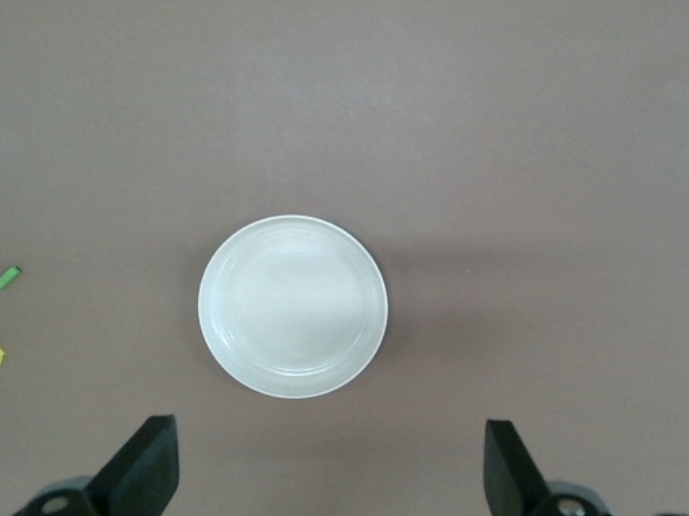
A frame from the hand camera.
Question: closer to camera: the spot at pixel (140, 487) or the spot at pixel (646, 162)?
Answer: The spot at pixel (140, 487).

Question: closer to camera: the spot at pixel (511, 493) or the spot at pixel (650, 402)?
Answer: The spot at pixel (511, 493).

Question: Looking at this photo, what's the depth of the spot at pixel (328, 185), in centimetres?
Answer: About 55.2 cm.

Question: Say whether the spot at pixel (197, 470) is located less than 120 cm from the camera that shot this. Yes or no?
Answer: Yes.

Question: Give me the depth of the spot at pixel (347, 139). (Unit: centimetres)
Answer: About 54.2 cm.

Question: How far does the spot at pixel (650, 402) sit from the spot at pixel (511, 493), in centimetres?
Answer: About 57.0 cm.

